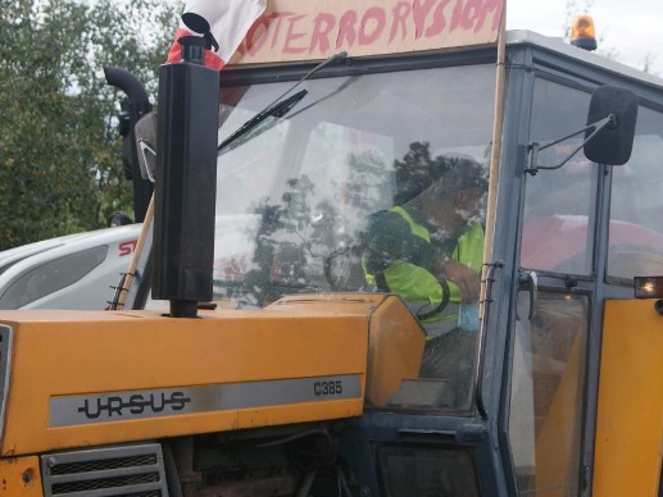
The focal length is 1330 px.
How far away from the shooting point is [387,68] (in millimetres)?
4393

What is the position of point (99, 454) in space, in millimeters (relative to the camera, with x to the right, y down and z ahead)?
(-571, 506, 3276)

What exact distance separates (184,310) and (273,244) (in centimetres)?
93

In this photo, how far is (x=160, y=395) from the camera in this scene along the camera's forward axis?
3.44m

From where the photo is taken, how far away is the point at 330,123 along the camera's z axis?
4.47 m

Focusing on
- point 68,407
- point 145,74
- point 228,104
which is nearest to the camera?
point 68,407

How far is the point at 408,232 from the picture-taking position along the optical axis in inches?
167

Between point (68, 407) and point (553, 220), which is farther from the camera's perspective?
point (553, 220)

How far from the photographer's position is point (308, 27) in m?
4.57

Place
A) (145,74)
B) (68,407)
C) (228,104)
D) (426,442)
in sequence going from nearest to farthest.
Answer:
(68,407), (426,442), (228,104), (145,74)

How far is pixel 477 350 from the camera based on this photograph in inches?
156

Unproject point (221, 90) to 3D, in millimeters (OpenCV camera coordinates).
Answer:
(-392, -563, 4725)

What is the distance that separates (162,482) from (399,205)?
131cm

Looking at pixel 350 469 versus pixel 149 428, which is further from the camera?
pixel 350 469

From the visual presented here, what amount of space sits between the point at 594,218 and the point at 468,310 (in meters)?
0.71

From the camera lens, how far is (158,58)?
22.6 meters

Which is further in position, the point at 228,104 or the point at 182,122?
the point at 228,104

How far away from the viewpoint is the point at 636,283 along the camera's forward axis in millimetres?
4573

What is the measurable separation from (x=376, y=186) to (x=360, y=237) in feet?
0.58

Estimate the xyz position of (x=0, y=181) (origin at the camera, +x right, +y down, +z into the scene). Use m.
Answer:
(-2.57, -0.52, 10.33)

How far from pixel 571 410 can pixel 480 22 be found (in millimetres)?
1286

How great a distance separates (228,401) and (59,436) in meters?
0.57

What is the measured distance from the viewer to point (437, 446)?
3958 mm
